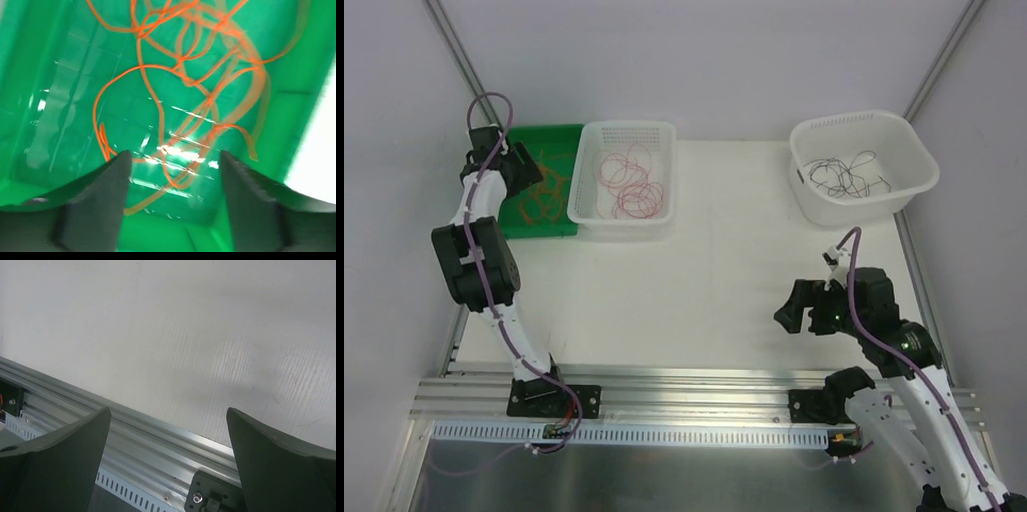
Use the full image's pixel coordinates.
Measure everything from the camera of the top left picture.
In this photo, of the surface at (50, 58) and the surface at (202, 152), the more distant one is the surface at (202, 152).
In this photo, of the surface at (172, 243) and the surface at (317, 202), the more distant one is the surface at (172, 243).
In this photo, of the surface at (180, 123) and the surface at (294, 139), the more distant one is the surface at (180, 123).
The segment joining the surface at (294, 139) and the surface at (180, 123) has a length of 4.3 inches.
